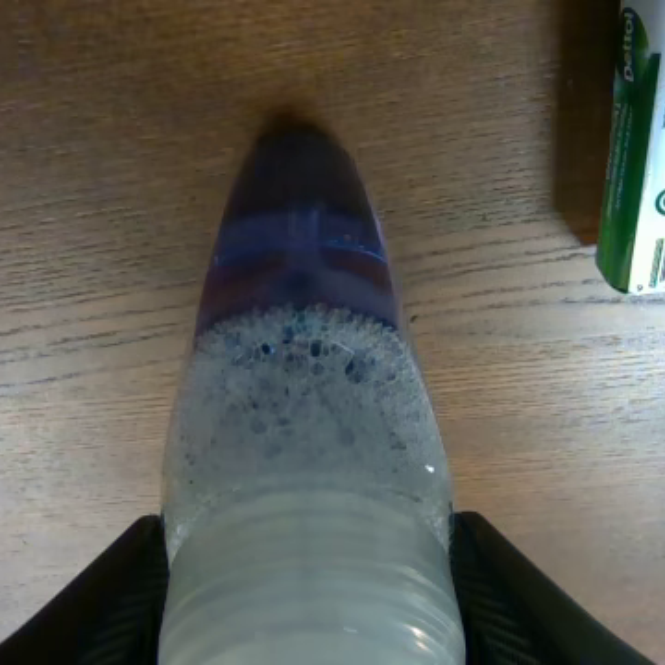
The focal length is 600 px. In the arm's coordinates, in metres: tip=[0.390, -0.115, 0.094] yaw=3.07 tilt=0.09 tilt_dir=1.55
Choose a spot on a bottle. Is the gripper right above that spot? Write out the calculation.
Bottle: at (305, 407)
Going straight down, the gripper lands at: (312, 266)
Offset right in the picture ~ 0.000 m
Offset up in the picture ~ 0.027 m (as if seen from straight overhead; perspective puts the point's pixel below the landing spot)
Picture right, in the arm's axes = (cos(yaw), sin(yaw)) = (cos(3.07), sin(3.07)) = (-0.997, 0.072)
Picture up, in the arm's axes = (-sin(yaw), cos(yaw)) = (-0.072, -0.997)
Move = offset right * picture right + offset up * picture up = 0.000 * (-0.997, 0.072) + 0.027 * (-0.072, -0.997) = (-0.002, -0.027) m
Target = tip + move = (0.390, -0.115) + (-0.002, -0.027) = (0.388, -0.142) m
Distance to move = sqrt((-0.002)**2 + (-0.027)**2) = 0.027 m
Lined up (within 0.02 m)? 0.027 >= 0.02, so no
